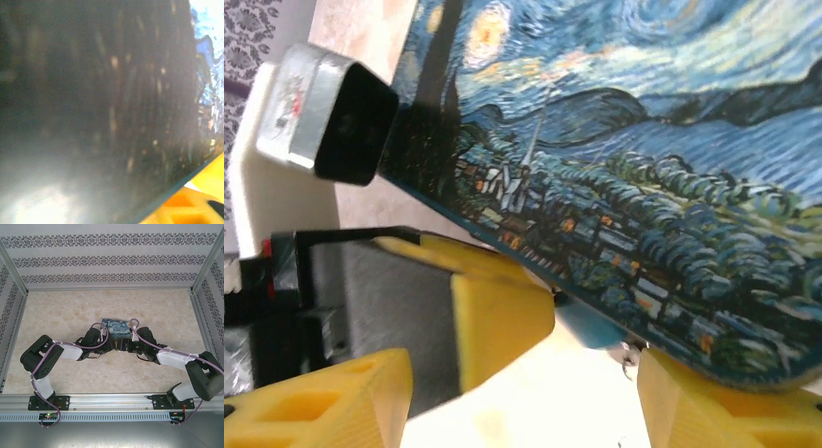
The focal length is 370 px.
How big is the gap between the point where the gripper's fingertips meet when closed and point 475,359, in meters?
0.02

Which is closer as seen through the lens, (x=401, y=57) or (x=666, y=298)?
(x=666, y=298)

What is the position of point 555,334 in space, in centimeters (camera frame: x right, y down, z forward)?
(1.5, 5.1, 17.5)

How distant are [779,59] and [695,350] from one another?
0.185 ft

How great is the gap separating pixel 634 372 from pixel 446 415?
0.13 metres

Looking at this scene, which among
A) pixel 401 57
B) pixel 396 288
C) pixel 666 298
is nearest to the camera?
pixel 666 298

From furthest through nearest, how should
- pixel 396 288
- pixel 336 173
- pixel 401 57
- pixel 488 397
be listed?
pixel 488 397
pixel 401 57
pixel 336 173
pixel 396 288

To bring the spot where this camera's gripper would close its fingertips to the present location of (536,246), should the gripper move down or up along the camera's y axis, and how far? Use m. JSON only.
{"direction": "up", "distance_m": 0.031}

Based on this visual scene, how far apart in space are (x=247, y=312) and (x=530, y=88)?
0.351ft

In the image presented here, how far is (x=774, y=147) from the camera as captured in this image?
0.07m

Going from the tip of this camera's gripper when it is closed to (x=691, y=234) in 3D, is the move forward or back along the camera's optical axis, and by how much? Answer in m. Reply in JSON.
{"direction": "back", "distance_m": 0.020}

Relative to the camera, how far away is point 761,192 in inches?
2.60

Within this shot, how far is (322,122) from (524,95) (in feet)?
0.23

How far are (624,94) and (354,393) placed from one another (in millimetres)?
85

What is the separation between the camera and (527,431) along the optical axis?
17.7cm

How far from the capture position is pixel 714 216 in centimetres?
7.1

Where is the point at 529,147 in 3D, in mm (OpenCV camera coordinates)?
(2, -22, 103)

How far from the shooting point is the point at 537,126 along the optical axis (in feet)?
0.34

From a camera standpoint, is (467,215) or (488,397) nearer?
(467,215)

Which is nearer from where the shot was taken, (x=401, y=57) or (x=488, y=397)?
(x=401, y=57)

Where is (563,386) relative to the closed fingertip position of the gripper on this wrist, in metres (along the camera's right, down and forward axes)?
(0.018, 0.037, 0.074)

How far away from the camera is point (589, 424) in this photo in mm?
156

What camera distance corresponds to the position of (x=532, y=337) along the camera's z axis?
0.12 m

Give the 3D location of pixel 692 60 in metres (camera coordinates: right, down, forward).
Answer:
(0.035, -0.035, 0.077)

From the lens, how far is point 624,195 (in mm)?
83

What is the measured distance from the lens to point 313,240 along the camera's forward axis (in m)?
0.12

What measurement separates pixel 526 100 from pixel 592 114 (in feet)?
0.08
